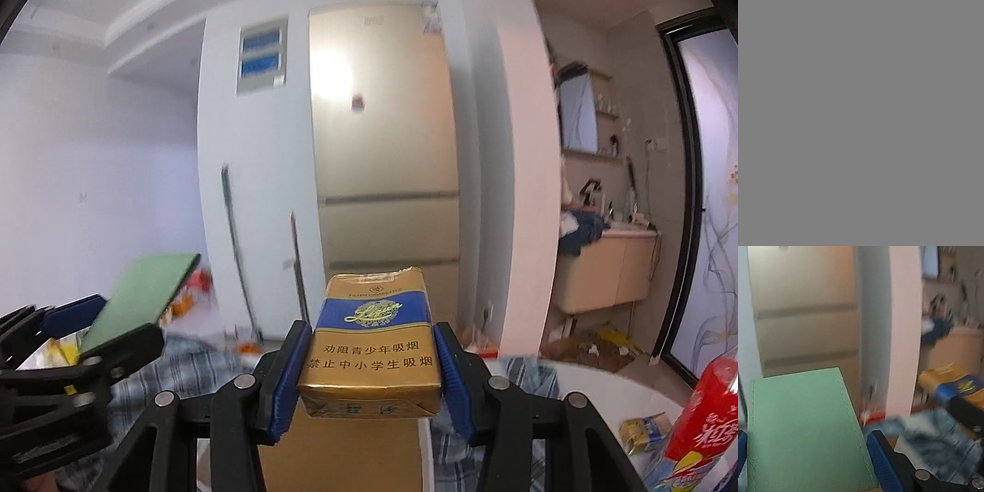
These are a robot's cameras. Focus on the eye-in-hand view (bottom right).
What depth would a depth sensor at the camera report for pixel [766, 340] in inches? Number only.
36.5
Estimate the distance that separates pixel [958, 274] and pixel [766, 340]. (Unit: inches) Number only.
77.9
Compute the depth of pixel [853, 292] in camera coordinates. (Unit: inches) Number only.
40.3
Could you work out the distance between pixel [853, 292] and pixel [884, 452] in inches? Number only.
40.2
